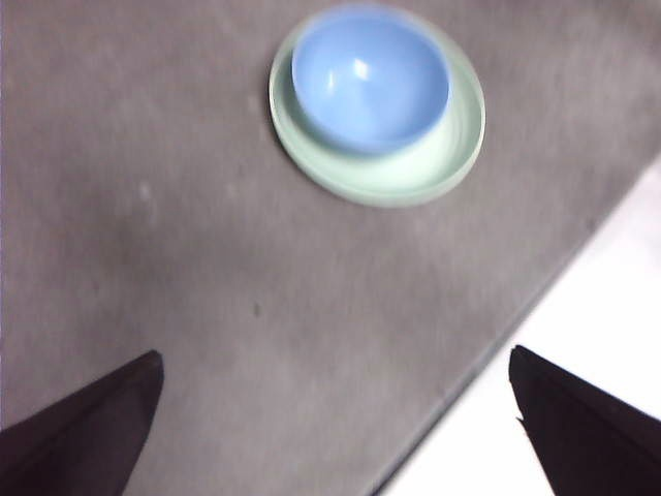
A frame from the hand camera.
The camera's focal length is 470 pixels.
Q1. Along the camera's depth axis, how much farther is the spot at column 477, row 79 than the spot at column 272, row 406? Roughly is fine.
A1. 14cm.

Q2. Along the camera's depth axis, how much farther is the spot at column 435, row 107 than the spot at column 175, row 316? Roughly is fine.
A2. 6cm.

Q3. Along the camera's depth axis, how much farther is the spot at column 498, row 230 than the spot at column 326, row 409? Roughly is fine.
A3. 8cm.

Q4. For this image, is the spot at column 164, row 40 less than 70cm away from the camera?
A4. Yes.

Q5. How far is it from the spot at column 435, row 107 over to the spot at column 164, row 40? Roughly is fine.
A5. 26cm.

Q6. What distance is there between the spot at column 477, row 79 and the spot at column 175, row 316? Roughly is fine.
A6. 38cm.

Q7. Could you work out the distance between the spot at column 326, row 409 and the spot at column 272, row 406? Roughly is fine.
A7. 4cm.

